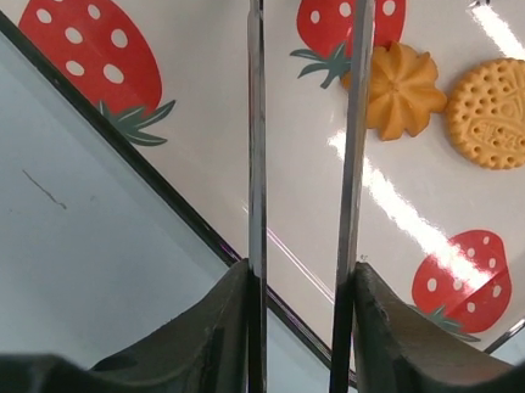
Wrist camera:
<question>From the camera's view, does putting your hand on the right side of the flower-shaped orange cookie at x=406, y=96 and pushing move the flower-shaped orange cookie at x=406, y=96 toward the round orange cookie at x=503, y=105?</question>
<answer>no</answer>
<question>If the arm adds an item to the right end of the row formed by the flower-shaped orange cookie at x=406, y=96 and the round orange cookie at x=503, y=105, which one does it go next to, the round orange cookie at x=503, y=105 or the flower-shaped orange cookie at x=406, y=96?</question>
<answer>the round orange cookie</answer>
